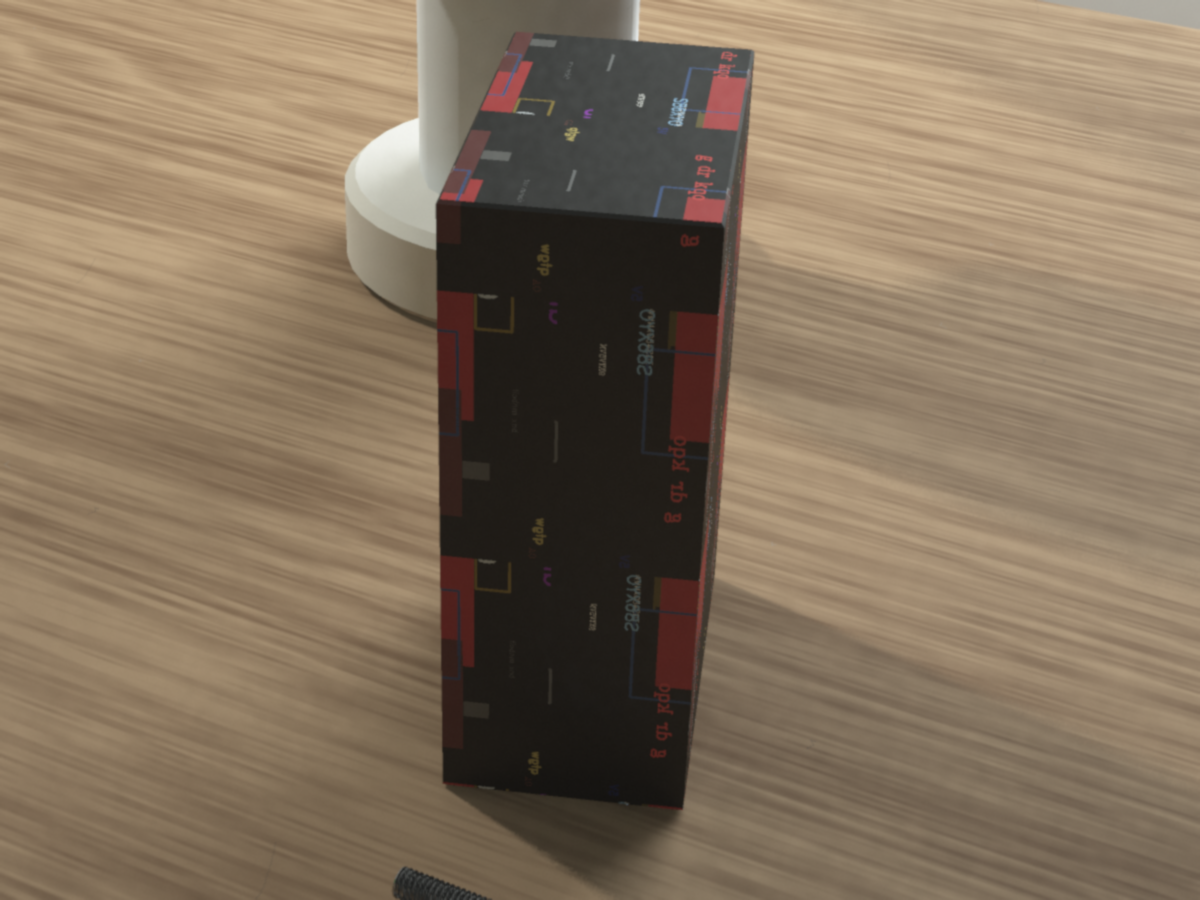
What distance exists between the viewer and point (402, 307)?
0.718 m

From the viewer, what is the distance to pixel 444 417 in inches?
17.86

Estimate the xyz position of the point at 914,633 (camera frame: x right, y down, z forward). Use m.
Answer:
(0.089, 0.052, 0.572)

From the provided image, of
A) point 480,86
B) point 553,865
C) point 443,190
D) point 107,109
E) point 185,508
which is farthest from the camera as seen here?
point 107,109

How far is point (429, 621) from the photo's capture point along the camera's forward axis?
0.570 metres

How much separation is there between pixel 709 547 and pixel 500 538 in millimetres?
71

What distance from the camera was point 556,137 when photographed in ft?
1.494

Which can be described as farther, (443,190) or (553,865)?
(553,865)

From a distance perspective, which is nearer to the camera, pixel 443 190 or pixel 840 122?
pixel 443 190

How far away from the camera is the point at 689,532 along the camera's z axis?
462 millimetres

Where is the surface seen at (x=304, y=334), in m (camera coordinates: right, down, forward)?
(-0.103, -0.040, 0.707)

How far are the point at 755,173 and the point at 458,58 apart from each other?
184 millimetres

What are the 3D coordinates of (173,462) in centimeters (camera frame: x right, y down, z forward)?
(-13.4, 0.4, 63.5)

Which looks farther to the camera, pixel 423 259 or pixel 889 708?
pixel 423 259

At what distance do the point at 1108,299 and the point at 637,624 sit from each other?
34.0cm

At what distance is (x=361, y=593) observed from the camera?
0.580 metres

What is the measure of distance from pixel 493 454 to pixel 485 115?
0.078 metres

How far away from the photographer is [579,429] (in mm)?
451

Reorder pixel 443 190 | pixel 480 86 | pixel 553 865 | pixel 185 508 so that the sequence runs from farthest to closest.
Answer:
pixel 480 86 → pixel 185 508 → pixel 553 865 → pixel 443 190

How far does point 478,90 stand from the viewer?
0.692m

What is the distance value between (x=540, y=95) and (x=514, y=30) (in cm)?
21.0

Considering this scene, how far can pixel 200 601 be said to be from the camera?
0.574 metres

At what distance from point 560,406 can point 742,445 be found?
21.3 centimetres
